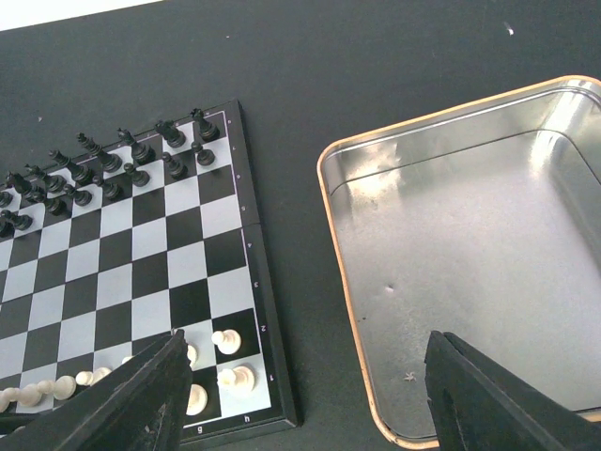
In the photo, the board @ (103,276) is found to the left of the gripper.
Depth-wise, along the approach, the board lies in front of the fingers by 17.3 cm.
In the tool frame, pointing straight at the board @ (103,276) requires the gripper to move down.
